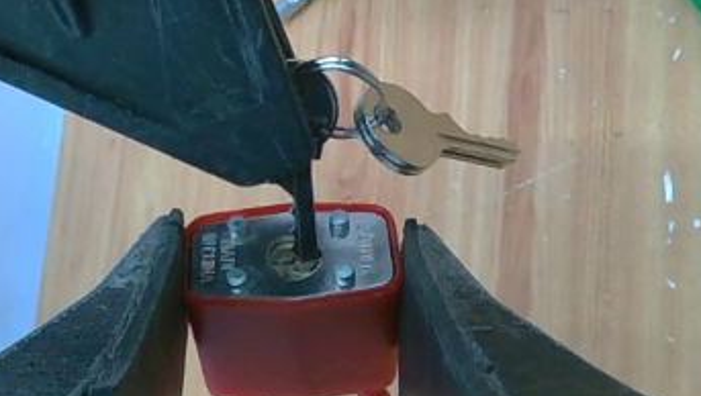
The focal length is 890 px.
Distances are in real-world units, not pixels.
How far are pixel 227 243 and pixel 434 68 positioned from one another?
0.21 metres

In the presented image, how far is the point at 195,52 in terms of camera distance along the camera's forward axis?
0.381ft

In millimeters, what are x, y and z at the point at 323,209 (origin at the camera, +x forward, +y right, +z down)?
(140, -4, 2)

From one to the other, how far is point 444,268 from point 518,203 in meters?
0.18

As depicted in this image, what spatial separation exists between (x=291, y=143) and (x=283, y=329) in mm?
29

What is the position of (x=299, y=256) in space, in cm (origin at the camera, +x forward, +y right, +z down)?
(13.5, -0.8, 0.9)

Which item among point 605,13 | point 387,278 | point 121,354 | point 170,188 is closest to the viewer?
point 121,354

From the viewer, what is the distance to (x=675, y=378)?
24.3cm

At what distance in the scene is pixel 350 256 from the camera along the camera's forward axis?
13.5 cm

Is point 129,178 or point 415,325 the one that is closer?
point 415,325

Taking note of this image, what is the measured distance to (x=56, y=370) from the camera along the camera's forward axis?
84 millimetres

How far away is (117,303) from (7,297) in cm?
58.5

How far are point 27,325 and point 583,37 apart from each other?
505 millimetres

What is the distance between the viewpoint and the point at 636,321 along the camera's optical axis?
254 mm

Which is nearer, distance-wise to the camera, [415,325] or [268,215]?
[415,325]

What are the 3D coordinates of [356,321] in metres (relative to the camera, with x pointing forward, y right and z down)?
(0.135, 0.001, 0.018)

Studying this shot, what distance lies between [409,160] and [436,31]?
21.4 centimetres

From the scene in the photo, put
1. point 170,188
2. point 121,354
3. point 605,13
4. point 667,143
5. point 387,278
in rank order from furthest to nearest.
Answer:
point 170,188 → point 605,13 → point 667,143 → point 387,278 → point 121,354

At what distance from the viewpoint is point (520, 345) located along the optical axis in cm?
9.5

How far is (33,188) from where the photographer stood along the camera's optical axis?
25.53 inches

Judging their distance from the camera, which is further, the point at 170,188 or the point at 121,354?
the point at 170,188

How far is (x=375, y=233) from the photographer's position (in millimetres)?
137

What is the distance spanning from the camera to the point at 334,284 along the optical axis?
133mm
